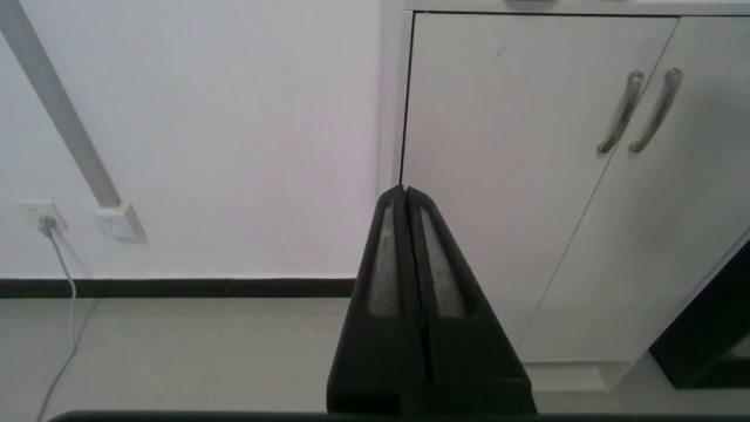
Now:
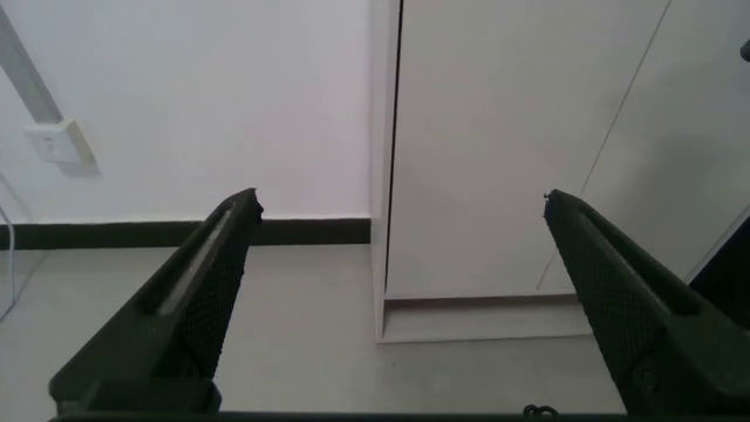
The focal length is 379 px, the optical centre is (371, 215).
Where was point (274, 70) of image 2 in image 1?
[297, 173]
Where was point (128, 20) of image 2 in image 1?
[180, 137]
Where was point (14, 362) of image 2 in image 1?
[85, 400]
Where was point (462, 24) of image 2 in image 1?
[444, 211]
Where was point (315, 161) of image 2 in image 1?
[328, 236]
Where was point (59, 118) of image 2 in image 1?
[119, 203]
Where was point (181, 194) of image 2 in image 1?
[214, 258]
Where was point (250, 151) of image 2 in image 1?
[274, 229]
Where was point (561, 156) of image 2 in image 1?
[520, 280]
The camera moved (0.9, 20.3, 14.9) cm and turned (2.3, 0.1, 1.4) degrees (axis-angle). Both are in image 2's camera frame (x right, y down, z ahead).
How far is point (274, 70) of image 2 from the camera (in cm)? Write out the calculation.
In image 1: (297, 173)
Lens distortion: small
With the camera's turn undone = (297, 173) rotated by (-2.3, -0.1, -1.4) degrees = (296, 190)
Shift in y = 190 - 70 = 120 px
Pixels from centre = 190 - 215 = -25 px
Depth = (focal length * move down - pixels from centre * move ahead) / shift = (379 * 20.3 - (-25) * 14.9) / 120 = (7693.7 - (-372.5)) / 120 = 8066.2 / 120 = 67.2 cm
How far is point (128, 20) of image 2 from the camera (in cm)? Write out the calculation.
In image 1: (180, 137)
Lens distortion: small
With the camera's turn undone = (180, 137) rotated by (-2.3, -0.1, -1.4) degrees = (179, 157)
Shift in y = 157 - 20 = 137 px
Pixels from centre = 157 - 215 = -58 px
Depth = (focal length * move down - pixels from centre * move ahead) / shift = (379 * 20.3 - (-58) * 14.9) / 137 = (7693.7 - (-864.2)) / 137 = 8557.9 / 137 = 62.5 cm
